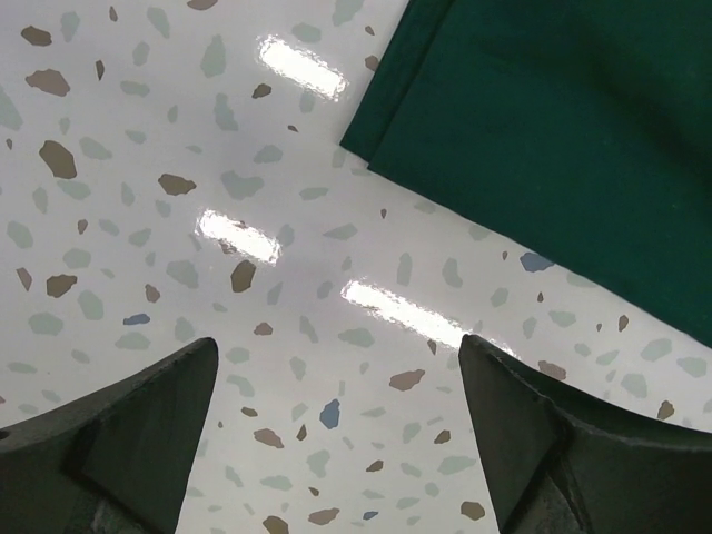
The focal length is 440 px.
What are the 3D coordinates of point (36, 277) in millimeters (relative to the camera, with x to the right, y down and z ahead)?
(-186, 4, 244)

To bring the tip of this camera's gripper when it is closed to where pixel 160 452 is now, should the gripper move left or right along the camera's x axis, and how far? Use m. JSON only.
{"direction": "left", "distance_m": 0.041}

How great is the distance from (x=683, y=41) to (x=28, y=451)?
0.907 feet

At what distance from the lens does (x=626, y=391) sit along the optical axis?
26.7cm

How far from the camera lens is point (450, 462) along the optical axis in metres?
0.28

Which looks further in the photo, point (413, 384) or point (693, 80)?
point (413, 384)

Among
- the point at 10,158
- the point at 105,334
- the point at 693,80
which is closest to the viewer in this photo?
the point at 693,80

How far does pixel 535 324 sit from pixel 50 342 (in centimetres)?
28.8

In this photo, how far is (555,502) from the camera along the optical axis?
0.08 meters

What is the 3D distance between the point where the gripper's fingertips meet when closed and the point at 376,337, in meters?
0.11

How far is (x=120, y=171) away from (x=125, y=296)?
2.78 inches

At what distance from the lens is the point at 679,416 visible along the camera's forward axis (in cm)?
27.3

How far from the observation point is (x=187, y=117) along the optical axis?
22.0cm

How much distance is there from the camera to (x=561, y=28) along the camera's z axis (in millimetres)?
208

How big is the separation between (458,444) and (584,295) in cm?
12.2

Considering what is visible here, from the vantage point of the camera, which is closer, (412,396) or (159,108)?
(159,108)

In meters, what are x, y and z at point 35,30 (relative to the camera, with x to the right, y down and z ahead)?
(-0.159, -0.116, 0.208)

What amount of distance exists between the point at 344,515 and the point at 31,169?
28.3 cm

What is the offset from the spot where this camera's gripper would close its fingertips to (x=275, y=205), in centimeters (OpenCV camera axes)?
(-3.9, -6.0, 8.6)

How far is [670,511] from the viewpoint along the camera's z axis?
55 millimetres

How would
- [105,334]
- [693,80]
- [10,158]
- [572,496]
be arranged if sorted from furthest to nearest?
1. [105,334]
2. [10,158]
3. [693,80]
4. [572,496]

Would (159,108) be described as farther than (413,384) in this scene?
No

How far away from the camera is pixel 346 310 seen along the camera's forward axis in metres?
0.25

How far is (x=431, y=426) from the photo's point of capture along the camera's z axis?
27.5 centimetres

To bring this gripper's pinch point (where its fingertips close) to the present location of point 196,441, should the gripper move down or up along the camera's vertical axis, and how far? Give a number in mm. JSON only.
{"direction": "down", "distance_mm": 26}

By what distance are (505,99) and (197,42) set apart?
0.15 meters

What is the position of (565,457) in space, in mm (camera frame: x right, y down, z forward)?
(35, 33, 75)
